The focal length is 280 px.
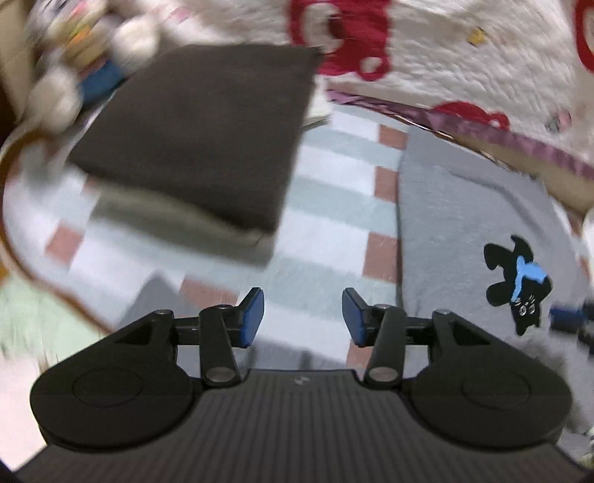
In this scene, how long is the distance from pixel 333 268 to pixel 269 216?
0.132 m

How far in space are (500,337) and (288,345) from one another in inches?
12.29

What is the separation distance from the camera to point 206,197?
234 mm

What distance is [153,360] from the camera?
0.198 ft

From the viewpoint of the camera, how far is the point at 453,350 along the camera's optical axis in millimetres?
66

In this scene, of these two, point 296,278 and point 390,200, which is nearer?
point 296,278

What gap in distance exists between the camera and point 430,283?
1.107 ft

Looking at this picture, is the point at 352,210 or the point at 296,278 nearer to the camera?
the point at 296,278

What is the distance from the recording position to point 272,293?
309 millimetres

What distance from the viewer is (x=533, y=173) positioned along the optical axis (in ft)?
1.706

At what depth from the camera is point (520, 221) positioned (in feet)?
1.438

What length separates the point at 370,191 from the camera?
41.3 cm

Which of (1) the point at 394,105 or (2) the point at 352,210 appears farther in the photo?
(1) the point at 394,105

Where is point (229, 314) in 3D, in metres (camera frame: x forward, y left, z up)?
(0.106, 0.029, -0.033)

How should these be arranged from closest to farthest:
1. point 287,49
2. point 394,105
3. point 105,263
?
point 105,263
point 287,49
point 394,105

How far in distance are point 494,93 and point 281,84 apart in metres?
0.443

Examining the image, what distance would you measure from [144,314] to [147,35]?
54.8 centimetres

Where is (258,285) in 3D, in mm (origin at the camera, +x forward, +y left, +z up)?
(311, 48, -61)

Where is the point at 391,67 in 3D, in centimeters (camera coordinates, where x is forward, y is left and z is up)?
(45.1, -17.7, 32.1)

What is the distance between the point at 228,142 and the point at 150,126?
86mm

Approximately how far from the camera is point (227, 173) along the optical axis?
9.48 inches

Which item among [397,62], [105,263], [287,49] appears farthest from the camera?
[397,62]

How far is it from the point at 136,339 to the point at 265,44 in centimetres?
44.7
